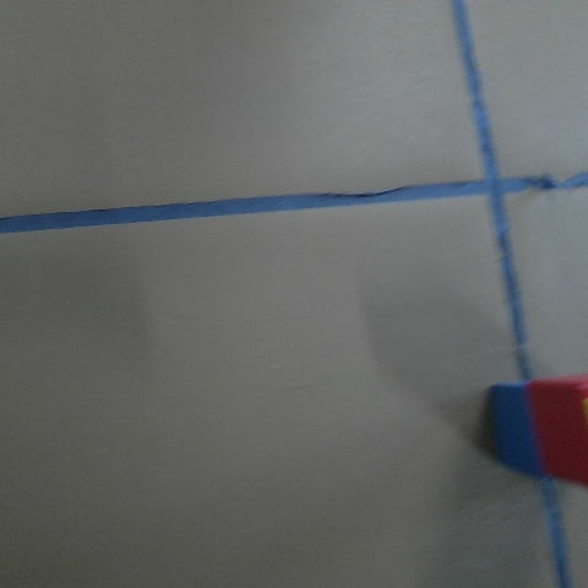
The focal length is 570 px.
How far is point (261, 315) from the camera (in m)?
0.345
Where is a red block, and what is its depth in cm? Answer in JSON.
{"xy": [567, 450], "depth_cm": 28.1}
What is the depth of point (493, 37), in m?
0.376
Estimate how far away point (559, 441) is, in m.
0.286
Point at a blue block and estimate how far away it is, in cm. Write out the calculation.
Position in the image: (516, 431)
Endpoints: (506, 383), (523, 472)
Span in pixels = sqrt((523 - 506)**2 + (472 - 383)**2) = 91 px
Physical span ~ 5.1 cm
Distance = focal length * physical span / span in pixels = 570 * 5.1 / 91 = 31.9 cm
